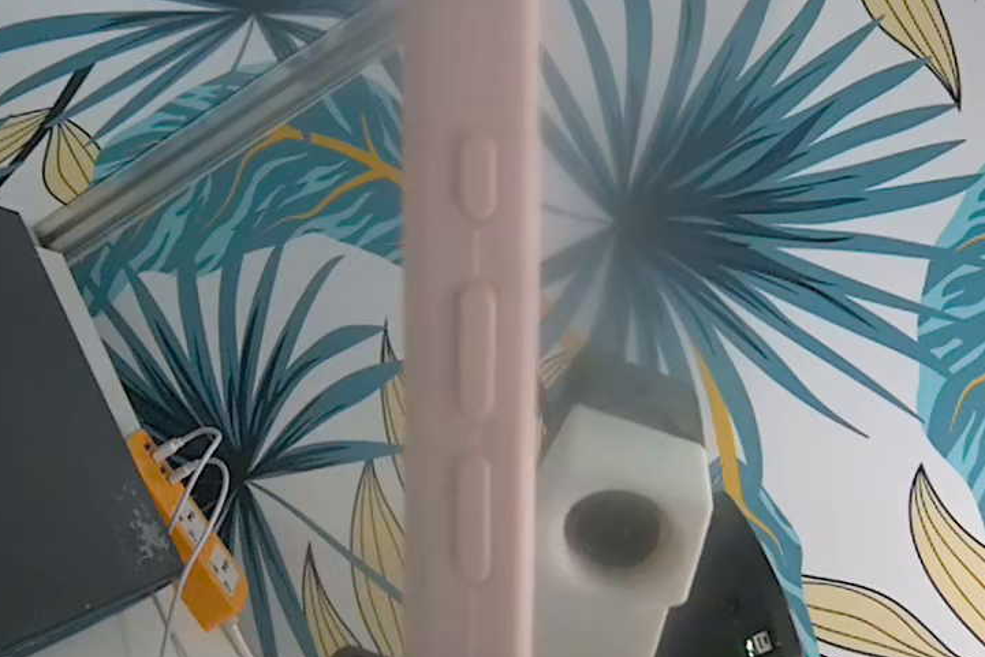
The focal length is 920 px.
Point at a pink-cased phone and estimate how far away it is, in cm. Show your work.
Location: (465, 400)
Endpoints: (406, 467), (533, 467)
Apparent size = 533 − 406 = 127 px
Physical size ≈ 1.1 cm
Distance = focal length × physical size / apparent size = 920 × 1.1 / 127 = 8.0 cm
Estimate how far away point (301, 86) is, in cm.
84.1
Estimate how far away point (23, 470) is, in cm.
54.6
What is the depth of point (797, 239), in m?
0.777
